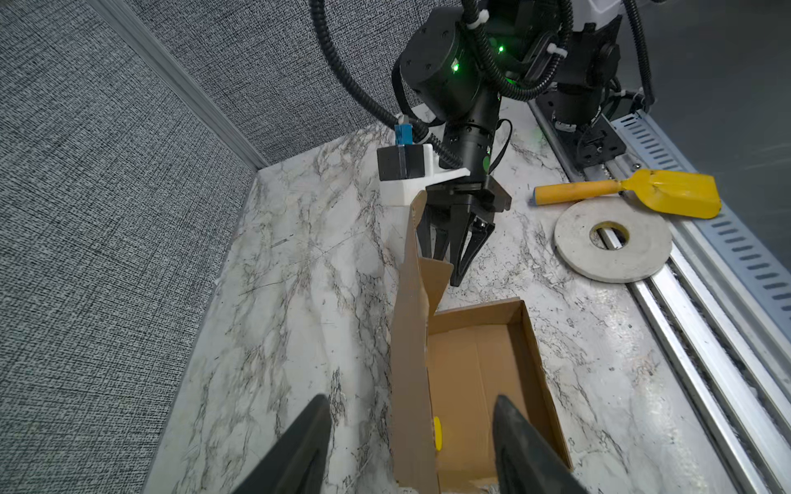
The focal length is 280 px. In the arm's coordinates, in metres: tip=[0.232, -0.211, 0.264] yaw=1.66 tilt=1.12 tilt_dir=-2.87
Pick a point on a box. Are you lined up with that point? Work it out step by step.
Box: at (465, 355)
Spot straight below the gripper: (492, 447)
Offset right in the picture ≈ -0.014 m
Offset up in the picture ≈ 0.090 m
Picture right, in the arm's axes = (cos(yaw), sin(yaw)) = (cos(1.66), sin(1.66)) = (-0.089, 0.996)
Picture up, in the arm's axes = (-sin(yaw), cos(yaw)) = (-0.996, -0.089)
Move = offset right × picture right + offset up × picture up = -0.014 × (-0.089, 0.996) + 0.090 × (-0.996, -0.089) = (-0.088, -0.022) m
Goal = tip + move = (0.232, -0.211) + (-0.088, -0.022) = (0.144, -0.233) m
Distance to move = √((-0.088)² + (-0.022)²) = 0.091 m
Lined up (within 0.02 m)? 0.091 ≥ 0.02, so no
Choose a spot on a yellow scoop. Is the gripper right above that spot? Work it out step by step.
Yellow scoop: at (677, 192)
Spot straight below the gripper: (492, 447)
Offset right in the picture ≈ 0.264 m
Offset up in the picture ≈ 0.231 m
Picture right, in the arm's axes = (cos(yaw), sin(yaw)) = (cos(1.66), sin(1.66)) = (-0.089, 0.996)
Picture up, in the arm's axes = (-sin(yaw), cos(yaw)) = (-0.996, -0.089)
Move = offset right × picture right + offset up × picture up = 0.264 × (-0.089, 0.996) + 0.231 × (-0.996, -0.089) = (-0.254, 0.242) m
Goal = tip + move = (0.232, -0.211) + (-0.254, 0.242) = (-0.022, 0.031) m
Distance to move = √((-0.254)² + 0.242²) = 0.351 m
Lined up (within 0.02 m)? 0.351 ≥ 0.02, so no
